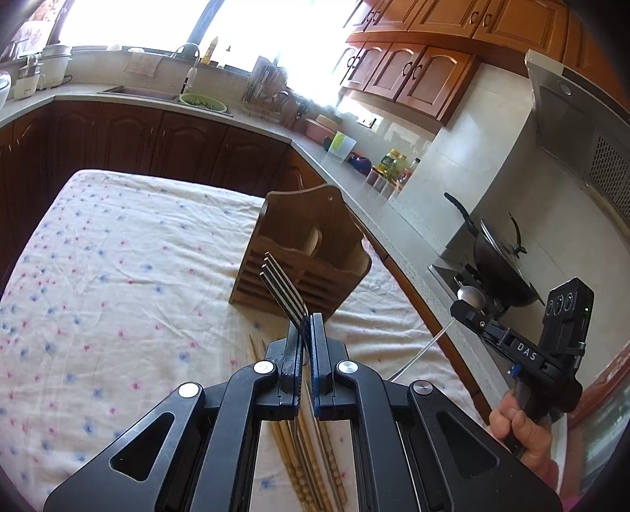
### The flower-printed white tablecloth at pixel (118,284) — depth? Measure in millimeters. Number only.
241

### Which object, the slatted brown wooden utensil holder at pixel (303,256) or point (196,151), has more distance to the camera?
point (196,151)

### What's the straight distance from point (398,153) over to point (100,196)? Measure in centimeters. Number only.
137.5

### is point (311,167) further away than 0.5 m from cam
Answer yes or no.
Yes

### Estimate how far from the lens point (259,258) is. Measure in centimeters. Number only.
27.5

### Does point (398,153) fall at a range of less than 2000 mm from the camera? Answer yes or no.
Yes

